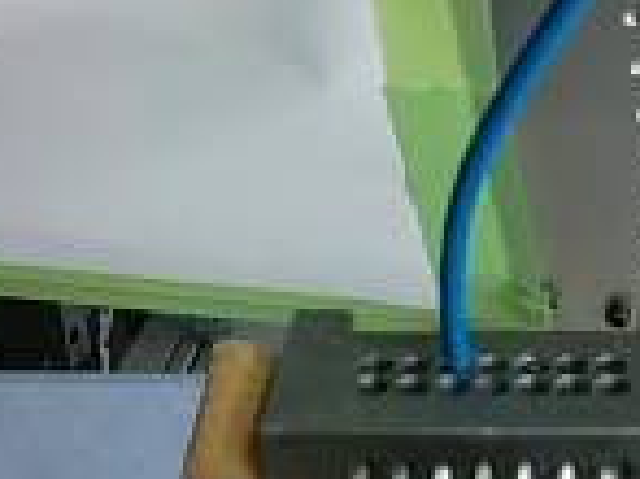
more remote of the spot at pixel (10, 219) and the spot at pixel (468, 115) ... The spot at pixel (10, 219)
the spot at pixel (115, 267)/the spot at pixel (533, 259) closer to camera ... The spot at pixel (533, 259)
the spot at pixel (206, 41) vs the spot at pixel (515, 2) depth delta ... 65 millimeters
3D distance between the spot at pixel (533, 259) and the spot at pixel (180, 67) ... 147 millimeters
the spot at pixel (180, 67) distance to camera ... 479 millimeters
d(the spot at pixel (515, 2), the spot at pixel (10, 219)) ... 285 millimeters
